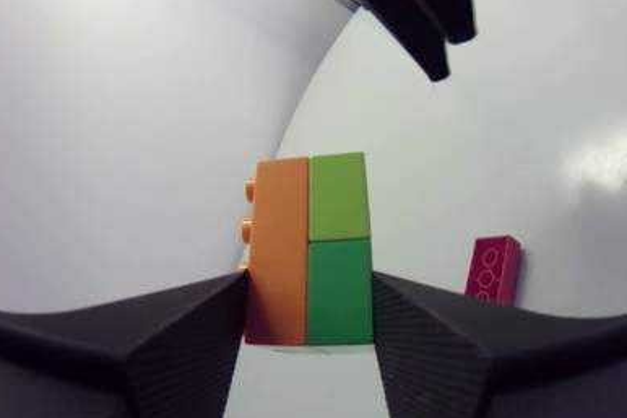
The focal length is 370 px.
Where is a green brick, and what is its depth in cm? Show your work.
Position in the image: (338, 200)
Opposite edges: (309, 198), (366, 195)
Size in pixels = sqrt((366 - 309)**2 + (198 - 195)**2) = 57 px
Physical size ~ 1.7 cm
Depth = focal length * physical size / size in pixels = 370 * 1.7 / 57 = 11.0 cm
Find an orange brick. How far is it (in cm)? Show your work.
Position in the image: (276, 192)
Opposite edges: (249, 251), (306, 251)
Size in pixels = 306 - 249 = 57 px
Physical size ~ 1.7 cm
Depth = focal length * physical size / size in pixels = 370 * 1.7 / 57 = 11.0 cm
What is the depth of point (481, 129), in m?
0.330
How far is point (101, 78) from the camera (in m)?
0.724
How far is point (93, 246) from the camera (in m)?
0.628
